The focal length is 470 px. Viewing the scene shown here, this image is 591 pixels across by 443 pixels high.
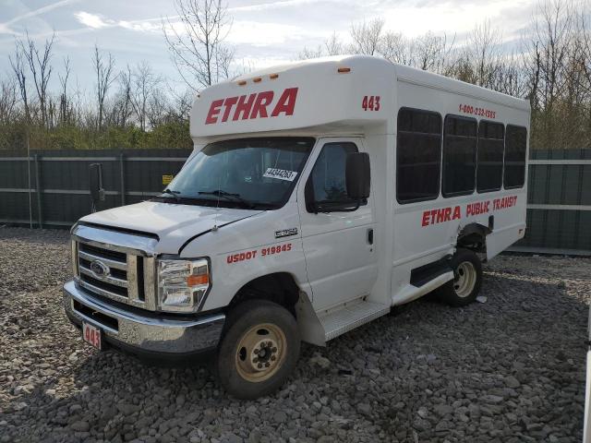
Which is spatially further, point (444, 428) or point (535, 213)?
point (535, 213)

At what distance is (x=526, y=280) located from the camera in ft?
24.9

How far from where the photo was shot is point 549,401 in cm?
385

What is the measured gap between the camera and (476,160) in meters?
6.23

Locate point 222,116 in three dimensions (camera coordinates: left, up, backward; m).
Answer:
(0.75, 1.07, -4.84)

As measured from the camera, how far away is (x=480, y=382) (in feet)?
13.7

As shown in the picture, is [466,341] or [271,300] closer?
[271,300]

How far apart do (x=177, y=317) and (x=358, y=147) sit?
2375 mm

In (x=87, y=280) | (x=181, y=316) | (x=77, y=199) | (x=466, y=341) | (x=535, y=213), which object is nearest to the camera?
(x=181, y=316)

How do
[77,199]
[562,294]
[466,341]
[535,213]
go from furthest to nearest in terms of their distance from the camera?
[77,199] > [535,213] > [562,294] > [466,341]

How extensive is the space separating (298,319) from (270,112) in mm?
1947

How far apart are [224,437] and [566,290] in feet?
18.8

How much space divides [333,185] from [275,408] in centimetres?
197

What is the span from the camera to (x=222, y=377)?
3.62 m

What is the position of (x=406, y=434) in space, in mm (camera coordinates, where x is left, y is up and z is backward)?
(-817, -1563, -3475)

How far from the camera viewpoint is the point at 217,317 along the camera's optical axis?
3465 mm

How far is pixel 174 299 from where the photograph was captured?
338 cm

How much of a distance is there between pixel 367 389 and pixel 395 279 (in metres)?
1.27

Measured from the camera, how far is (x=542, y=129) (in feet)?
47.9

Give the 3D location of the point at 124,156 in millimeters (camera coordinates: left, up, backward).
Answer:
(4306, 1637, -11898)

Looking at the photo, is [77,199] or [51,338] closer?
[51,338]

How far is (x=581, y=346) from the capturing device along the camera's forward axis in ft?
16.1

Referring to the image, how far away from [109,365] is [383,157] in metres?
3.32
